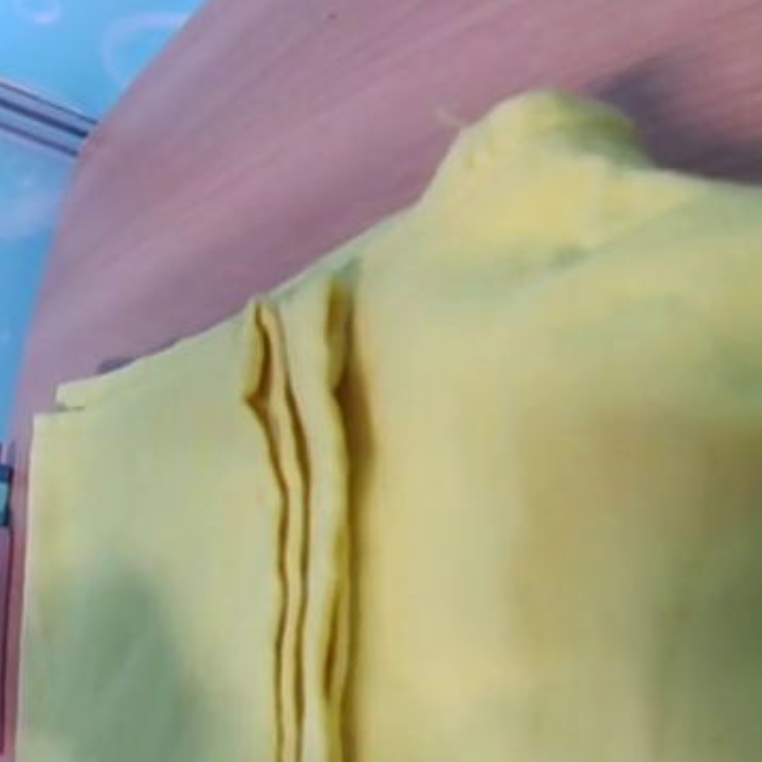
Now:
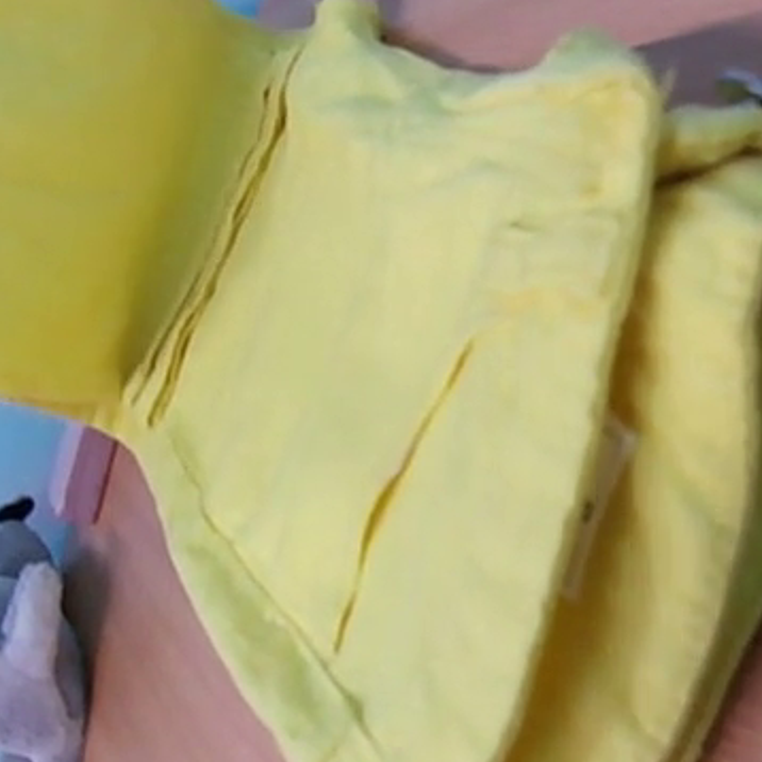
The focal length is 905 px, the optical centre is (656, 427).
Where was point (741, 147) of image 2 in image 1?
moved
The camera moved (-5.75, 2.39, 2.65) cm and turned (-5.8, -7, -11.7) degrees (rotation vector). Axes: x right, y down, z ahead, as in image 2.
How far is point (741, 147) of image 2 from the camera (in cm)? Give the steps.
Match in image 1: it moved, so can't triangulate
Depth ≈ 14.9 cm
